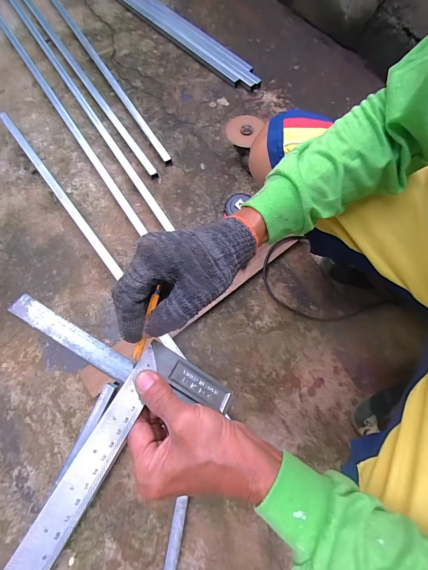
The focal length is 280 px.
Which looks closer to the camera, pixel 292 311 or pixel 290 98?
pixel 292 311

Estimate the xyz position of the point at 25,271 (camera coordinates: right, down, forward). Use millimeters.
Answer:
(-415, -34, 641)

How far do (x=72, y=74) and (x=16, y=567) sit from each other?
3.388 feet

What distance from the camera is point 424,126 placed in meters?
0.247

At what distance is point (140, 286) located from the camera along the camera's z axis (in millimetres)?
230

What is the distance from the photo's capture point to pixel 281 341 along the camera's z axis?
598 millimetres

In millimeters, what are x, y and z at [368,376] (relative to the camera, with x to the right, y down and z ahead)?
(322, 187, 580)

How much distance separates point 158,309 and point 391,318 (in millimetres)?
570

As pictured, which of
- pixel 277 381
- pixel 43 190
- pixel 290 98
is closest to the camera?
pixel 277 381

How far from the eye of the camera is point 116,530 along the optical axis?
51.3 cm

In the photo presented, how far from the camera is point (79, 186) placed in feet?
2.308

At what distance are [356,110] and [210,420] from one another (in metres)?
0.336

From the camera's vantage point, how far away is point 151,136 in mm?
723

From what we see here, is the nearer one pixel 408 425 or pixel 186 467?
pixel 186 467

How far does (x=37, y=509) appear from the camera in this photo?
0.532 metres

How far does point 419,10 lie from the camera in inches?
24.45

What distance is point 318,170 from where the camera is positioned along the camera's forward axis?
27.6cm

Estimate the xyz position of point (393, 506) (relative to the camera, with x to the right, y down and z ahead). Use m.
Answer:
(0.167, 0.204, 0.266)

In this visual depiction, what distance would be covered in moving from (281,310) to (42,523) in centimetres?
49.7

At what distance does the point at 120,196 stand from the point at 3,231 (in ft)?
0.910

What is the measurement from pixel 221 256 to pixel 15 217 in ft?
2.169

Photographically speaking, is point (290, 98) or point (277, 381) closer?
point (277, 381)

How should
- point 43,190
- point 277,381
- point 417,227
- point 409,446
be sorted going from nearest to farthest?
point 409,446, point 417,227, point 277,381, point 43,190
